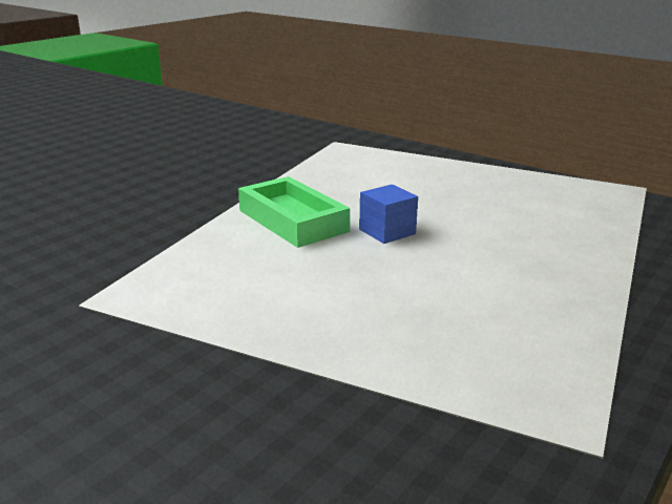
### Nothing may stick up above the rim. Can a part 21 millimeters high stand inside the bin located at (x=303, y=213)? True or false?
False.

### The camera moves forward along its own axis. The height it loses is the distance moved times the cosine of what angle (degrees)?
64

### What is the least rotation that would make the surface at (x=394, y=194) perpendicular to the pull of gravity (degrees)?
0

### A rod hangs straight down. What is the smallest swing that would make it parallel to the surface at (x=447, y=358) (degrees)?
90

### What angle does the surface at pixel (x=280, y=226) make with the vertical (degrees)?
0

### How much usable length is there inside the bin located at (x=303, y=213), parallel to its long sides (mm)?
62

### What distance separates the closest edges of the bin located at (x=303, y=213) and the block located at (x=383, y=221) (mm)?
8

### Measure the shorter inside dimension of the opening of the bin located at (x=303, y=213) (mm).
29

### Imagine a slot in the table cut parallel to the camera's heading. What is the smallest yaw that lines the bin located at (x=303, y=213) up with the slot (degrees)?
37

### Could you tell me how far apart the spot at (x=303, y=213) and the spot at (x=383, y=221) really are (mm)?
63

